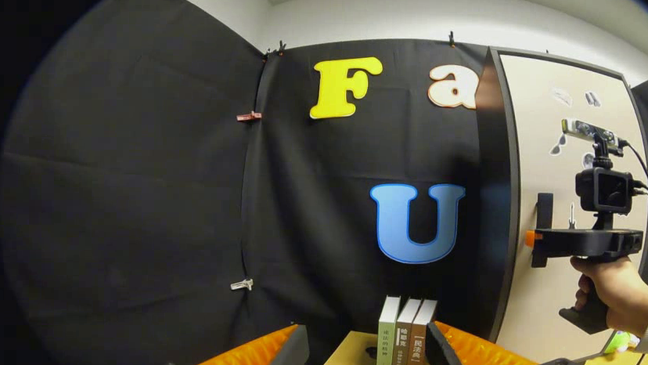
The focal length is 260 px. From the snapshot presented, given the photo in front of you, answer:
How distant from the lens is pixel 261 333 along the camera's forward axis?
780mm

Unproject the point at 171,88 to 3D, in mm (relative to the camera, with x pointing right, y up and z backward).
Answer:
(-461, 323, -594)

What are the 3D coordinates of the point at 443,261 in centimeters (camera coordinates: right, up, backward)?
(40.4, -30.2, -74.6)

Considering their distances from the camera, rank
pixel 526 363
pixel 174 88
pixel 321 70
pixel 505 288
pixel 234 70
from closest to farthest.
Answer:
pixel 526 363
pixel 505 288
pixel 174 88
pixel 234 70
pixel 321 70

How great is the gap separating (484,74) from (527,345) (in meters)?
0.741

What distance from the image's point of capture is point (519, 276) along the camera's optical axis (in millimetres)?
316

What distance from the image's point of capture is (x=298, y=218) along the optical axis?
0.874m

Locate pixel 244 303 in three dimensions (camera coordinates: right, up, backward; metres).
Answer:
(-0.299, -0.467, -0.759)

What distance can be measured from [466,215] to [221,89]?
0.999 m

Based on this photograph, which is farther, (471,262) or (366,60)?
(366,60)

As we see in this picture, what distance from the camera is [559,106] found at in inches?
11.86

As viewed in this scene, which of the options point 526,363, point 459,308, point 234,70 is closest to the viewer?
point 526,363

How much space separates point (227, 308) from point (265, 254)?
10.56 inches

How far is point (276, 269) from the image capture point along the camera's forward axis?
86.3 centimetres

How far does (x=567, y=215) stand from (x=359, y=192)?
657 mm

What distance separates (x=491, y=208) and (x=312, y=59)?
981mm

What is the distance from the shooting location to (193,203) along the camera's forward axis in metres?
0.666

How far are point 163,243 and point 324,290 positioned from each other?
596 mm

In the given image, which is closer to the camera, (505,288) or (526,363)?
(526,363)

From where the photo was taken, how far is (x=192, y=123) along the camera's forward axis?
683 millimetres

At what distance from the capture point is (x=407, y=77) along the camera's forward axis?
0.899m

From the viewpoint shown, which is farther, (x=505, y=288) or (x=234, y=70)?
(x=234, y=70)

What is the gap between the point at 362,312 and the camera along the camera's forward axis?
0.801 m
